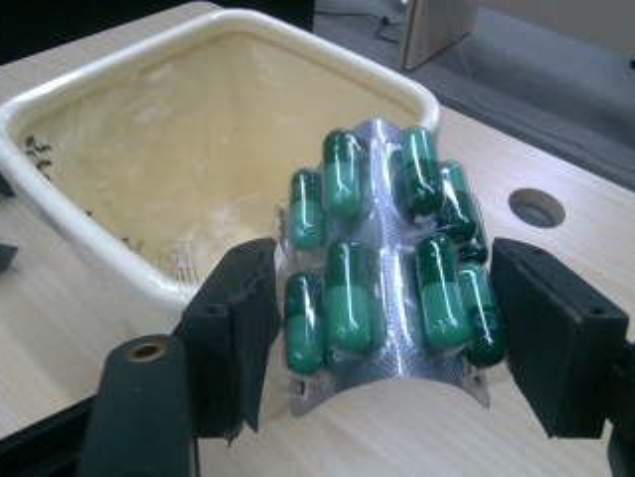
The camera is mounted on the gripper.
From the viewpoint of this photo, the point at column 391, row 223 is 9.4 centimeters away.
Relative to the camera, the point at column 522, row 124 sits at a depth of 156.1 centimeters.
The point at column 62, row 336 and the point at column 391, row 223 sit about 27.1 centimeters from each other.
In camera coordinates, the point at column 499, row 350 has a depth of 8.2 centimeters.
Measured point to point, the point at column 522, row 124 and the point at column 499, row 350 are 171.0 centimeters apart.
Between the point at column 62, row 336 and the point at column 524, row 62, the one that lies farther from the camera is the point at column 524, row 62.
